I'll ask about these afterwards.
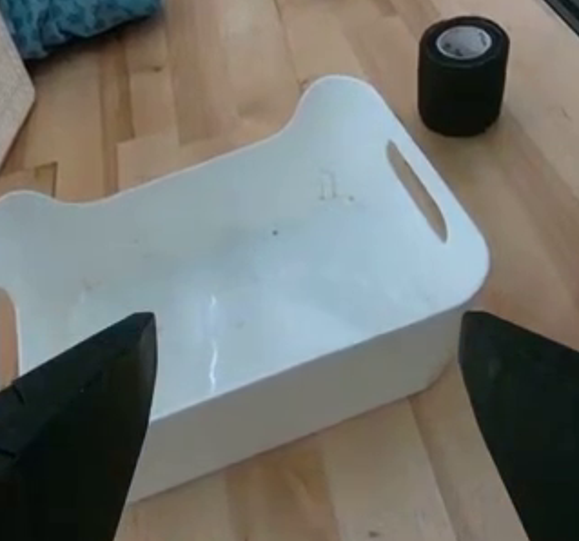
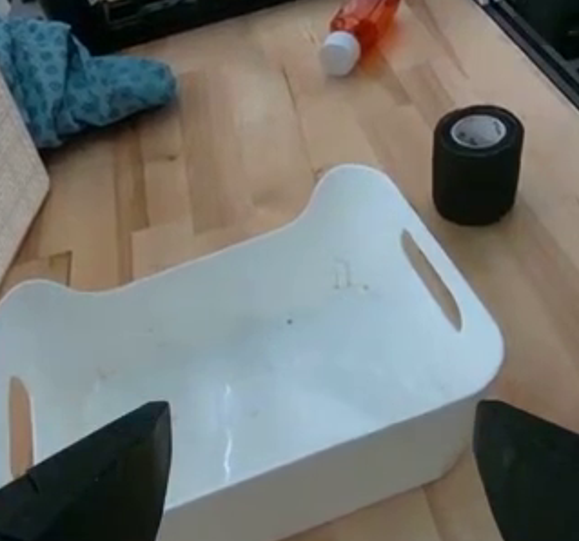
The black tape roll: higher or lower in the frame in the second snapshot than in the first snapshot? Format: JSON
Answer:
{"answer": "lower"}
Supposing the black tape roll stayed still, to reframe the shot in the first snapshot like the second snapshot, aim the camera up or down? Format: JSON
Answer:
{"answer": "up"}
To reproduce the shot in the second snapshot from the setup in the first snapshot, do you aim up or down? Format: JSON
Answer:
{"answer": "up"}
